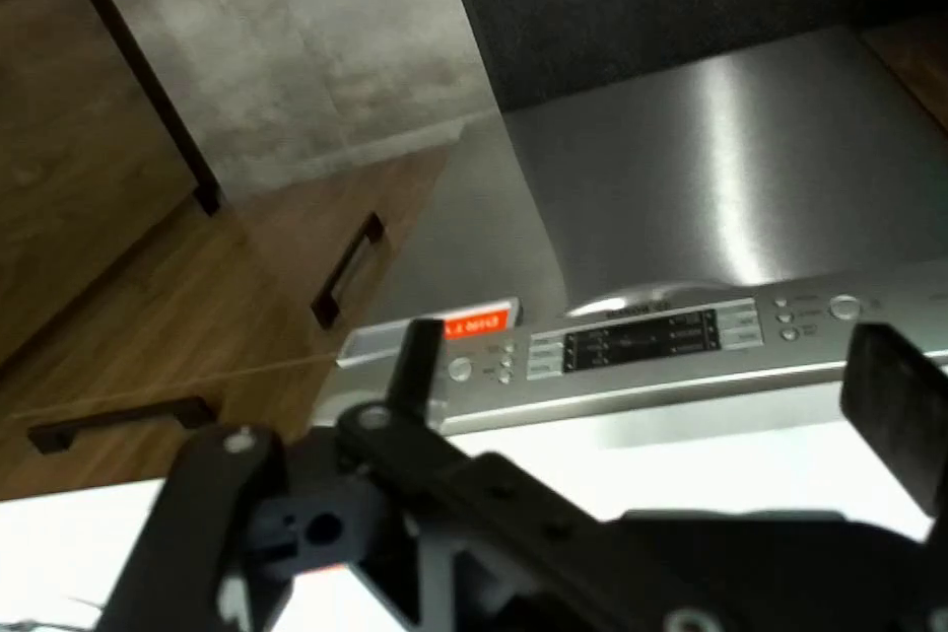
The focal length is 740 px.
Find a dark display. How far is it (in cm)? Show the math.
Location: (681, 334)
Opposite edges: (563, 352), (717, 328)
Size in pixels = sqrt((717 - 563)^2 + (352 - 328)^2) = 156 px
Real size ≈ 11.9 cm
Distance = focal length * real size / size in pixels = 740 * 11.9 / 156 = 56.4 cm
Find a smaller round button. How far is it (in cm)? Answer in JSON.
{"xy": [460, 366], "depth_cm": 62.3}
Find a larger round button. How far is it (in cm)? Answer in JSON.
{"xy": [843, 305], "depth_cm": 53.4}
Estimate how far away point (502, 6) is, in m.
1.220
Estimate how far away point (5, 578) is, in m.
0.600
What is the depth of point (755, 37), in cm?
115.3
